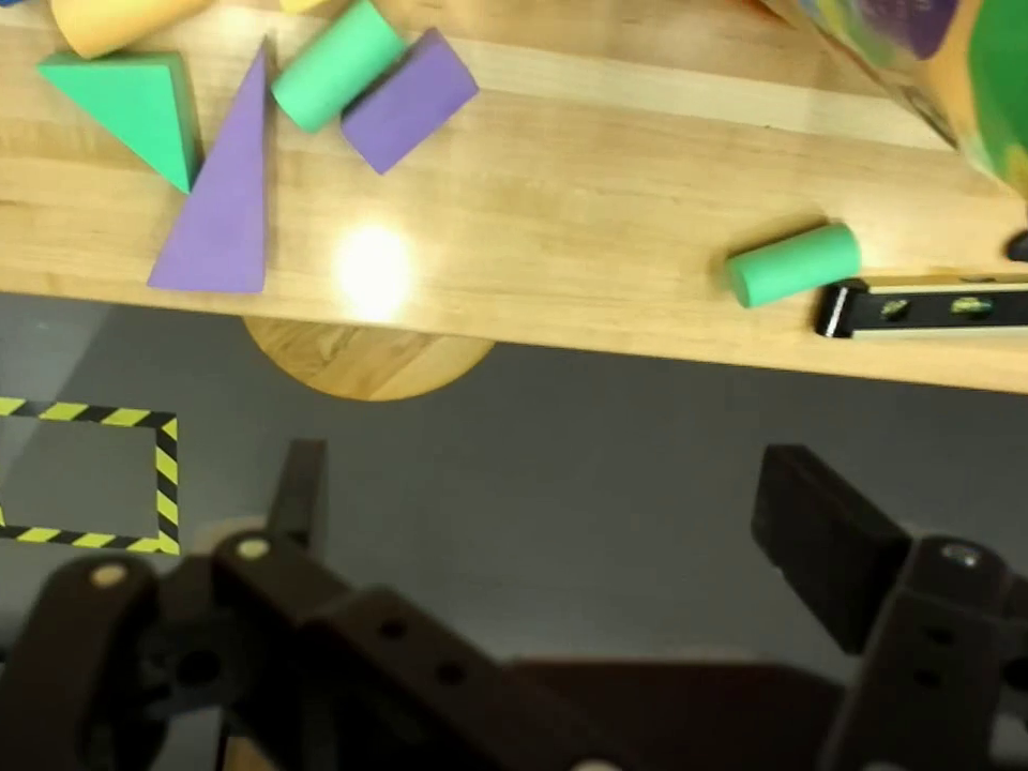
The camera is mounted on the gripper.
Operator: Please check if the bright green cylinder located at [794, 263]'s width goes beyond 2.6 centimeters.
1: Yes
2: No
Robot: 1
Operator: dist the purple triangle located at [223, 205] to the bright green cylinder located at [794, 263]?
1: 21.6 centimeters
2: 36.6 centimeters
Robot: 2
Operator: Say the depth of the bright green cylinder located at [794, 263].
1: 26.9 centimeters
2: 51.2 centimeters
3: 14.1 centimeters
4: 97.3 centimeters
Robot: 2
